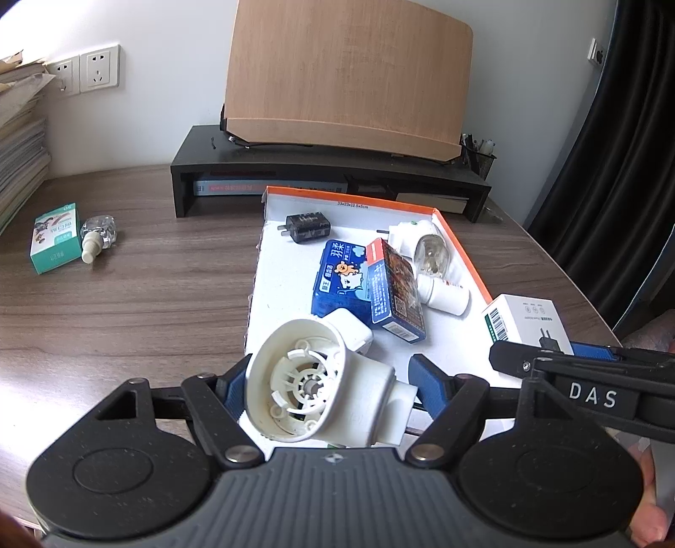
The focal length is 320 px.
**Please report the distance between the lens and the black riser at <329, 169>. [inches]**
15.5

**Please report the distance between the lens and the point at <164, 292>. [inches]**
11.1

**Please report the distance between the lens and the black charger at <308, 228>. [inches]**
14.5

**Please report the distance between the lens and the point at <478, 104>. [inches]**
22.7

